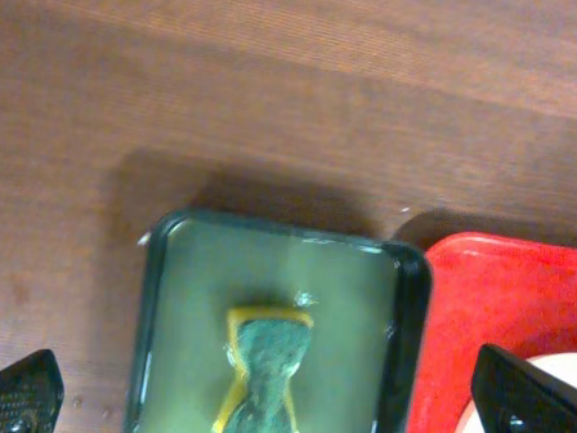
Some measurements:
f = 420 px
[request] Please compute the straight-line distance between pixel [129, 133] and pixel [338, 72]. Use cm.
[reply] 15.7 cm.
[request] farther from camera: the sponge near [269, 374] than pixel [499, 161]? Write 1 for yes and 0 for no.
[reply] 0
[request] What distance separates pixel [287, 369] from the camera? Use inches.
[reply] 11.1 in.
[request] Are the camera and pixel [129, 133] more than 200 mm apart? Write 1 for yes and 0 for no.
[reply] 1
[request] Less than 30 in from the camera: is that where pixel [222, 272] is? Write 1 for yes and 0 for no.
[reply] 1
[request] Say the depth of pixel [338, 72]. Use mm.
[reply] 313 mm.
